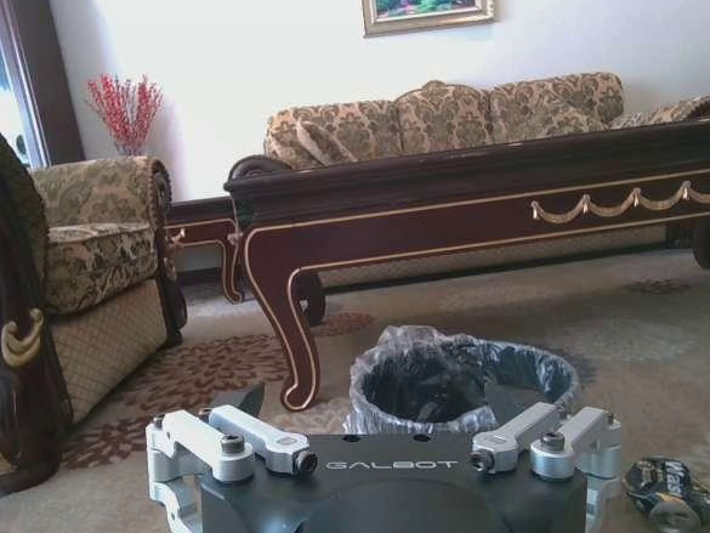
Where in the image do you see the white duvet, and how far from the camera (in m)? I don't see the white duvet anywhere in the frame.
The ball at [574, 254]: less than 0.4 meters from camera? I don't see any ball in this image.
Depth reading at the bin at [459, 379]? 0.59 meters from the camera.
